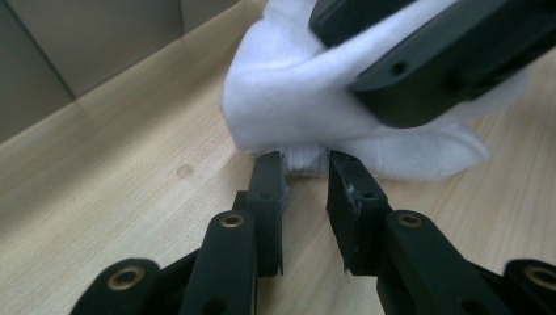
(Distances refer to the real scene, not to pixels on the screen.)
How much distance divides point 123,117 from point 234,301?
0.10 metres

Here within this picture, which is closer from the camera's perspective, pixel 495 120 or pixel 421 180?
pixel 421 180

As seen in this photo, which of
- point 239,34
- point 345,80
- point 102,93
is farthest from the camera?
point 239,34

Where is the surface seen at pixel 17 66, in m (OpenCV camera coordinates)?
(-0.083, -0.029, 0.090)

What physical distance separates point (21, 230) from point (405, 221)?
0.12 metres

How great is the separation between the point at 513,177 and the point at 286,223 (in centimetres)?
11.8

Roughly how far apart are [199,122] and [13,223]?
7.2 cm

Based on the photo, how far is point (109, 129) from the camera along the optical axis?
0.377 feet

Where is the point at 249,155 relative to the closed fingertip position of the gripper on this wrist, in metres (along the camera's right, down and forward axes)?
(-0.022, -0.008, 0.007)

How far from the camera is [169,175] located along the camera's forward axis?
0.11 meters

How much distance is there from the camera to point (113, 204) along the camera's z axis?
0.10 meters

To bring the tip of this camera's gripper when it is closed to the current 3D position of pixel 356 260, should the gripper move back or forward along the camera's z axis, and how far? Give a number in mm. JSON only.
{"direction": "back", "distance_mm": 40}

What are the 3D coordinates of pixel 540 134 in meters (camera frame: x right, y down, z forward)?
(0.147, -0.013, 0.158)

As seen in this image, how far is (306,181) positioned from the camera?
0.12 m

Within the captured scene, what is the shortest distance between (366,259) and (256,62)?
0.195 feet

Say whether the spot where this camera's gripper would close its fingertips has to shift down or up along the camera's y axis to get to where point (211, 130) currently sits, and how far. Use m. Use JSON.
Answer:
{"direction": "up", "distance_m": 0.019}

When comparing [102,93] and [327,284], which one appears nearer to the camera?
[327,284]

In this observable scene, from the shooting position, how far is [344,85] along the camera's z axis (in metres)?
0.07

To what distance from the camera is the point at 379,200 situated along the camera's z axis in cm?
6.9

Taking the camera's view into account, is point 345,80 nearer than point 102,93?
Yes

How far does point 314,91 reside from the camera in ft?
0.24

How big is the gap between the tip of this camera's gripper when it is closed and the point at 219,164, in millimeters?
34

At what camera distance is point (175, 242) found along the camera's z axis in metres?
0.10

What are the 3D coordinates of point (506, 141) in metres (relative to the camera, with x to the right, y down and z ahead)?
(0.122, -0.009, 0.150)

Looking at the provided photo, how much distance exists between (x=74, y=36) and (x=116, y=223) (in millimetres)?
67

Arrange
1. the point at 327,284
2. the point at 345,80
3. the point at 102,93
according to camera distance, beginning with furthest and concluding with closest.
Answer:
the point at 102,93
the point at 327,284
the point at 345,80

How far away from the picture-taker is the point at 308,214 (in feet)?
0.37
